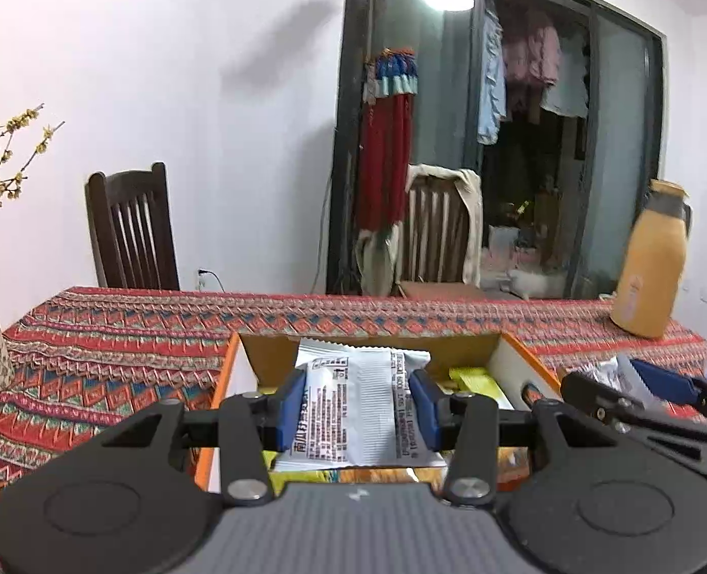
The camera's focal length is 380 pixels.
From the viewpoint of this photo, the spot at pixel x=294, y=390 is 0.13m away.
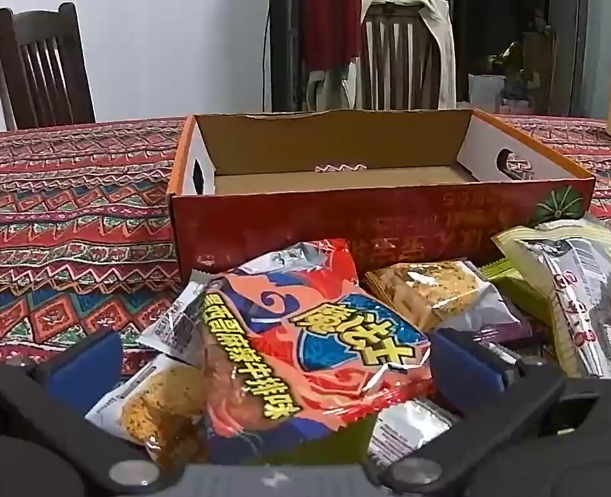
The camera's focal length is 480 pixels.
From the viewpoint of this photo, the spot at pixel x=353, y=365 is 0.16m away.
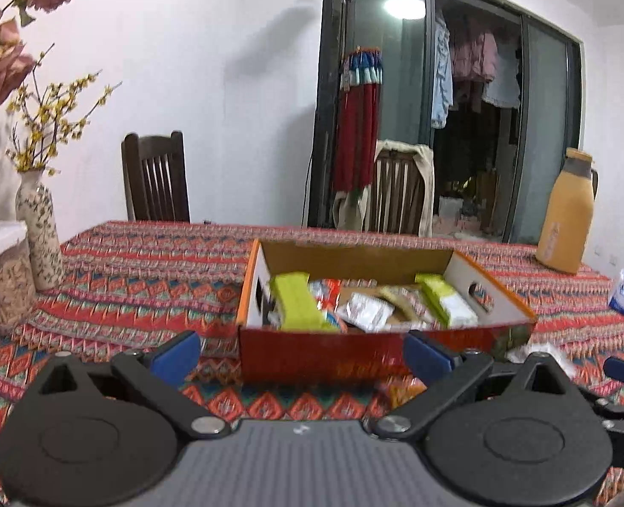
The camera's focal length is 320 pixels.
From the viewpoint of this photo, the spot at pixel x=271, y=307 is 0.42m away.
